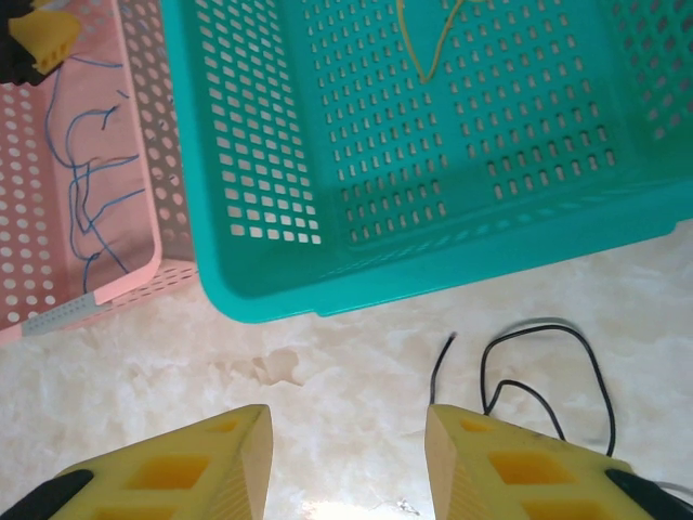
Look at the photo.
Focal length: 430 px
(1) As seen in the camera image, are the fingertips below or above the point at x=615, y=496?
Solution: above
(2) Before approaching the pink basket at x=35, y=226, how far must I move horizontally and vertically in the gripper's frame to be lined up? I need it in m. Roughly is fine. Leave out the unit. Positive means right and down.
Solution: -0.30, 0.07
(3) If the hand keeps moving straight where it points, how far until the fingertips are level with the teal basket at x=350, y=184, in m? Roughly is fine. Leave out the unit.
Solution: 0.23
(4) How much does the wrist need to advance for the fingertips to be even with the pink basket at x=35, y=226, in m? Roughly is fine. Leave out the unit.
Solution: 0.31
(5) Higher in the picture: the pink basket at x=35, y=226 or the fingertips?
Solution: the pink basket at x=35, y=226
